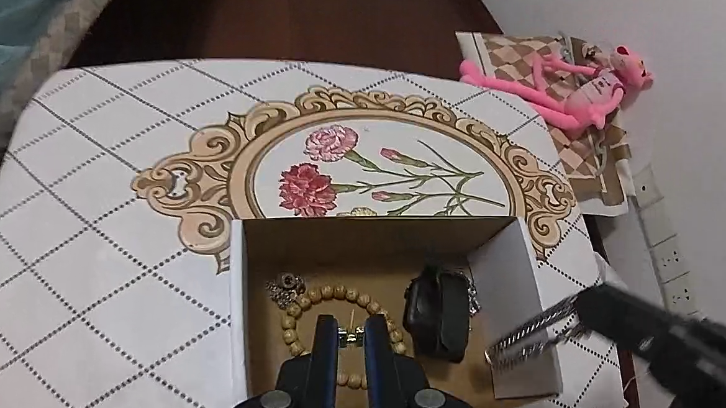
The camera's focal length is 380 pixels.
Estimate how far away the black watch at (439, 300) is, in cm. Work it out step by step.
True span ≈ 5.5 cm
Edge pixels: (427, 356), (447, 270)
Span in pixels = √((447 − 427)² + (356 − 270)²) = 88 px
Distance from the camera = focal length × true span ÷ span in pixels = 380 × 5.5 ÷ 88 = 23.8 cm
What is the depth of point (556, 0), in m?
0.875
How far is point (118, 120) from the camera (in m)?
0.282
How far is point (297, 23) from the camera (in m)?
1.069
